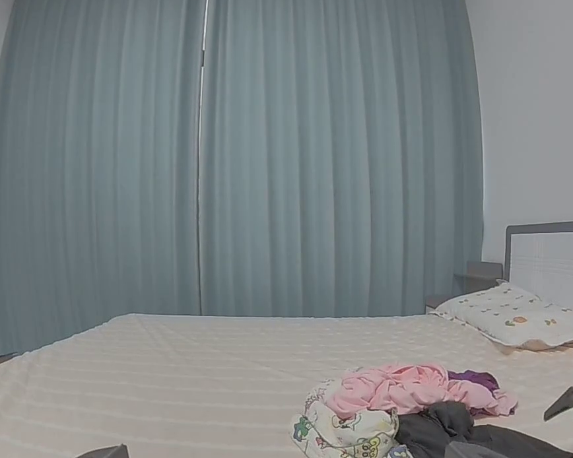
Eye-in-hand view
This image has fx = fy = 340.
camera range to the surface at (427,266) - 195.0 centimetres
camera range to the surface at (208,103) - 198.9 centimetres
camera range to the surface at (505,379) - 72.3 centimetres
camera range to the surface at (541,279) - 129.9 centimetres
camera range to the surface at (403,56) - 198.8 centimetres
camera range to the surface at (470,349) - 100.2 centimetres
